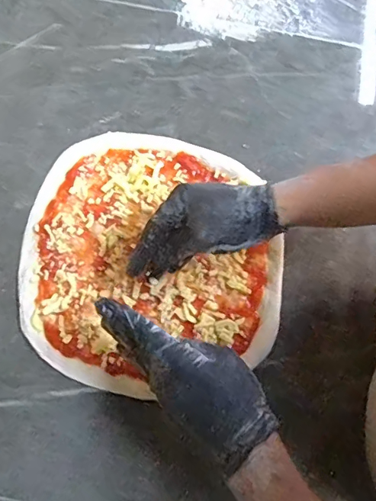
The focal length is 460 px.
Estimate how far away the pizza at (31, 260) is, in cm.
52.0
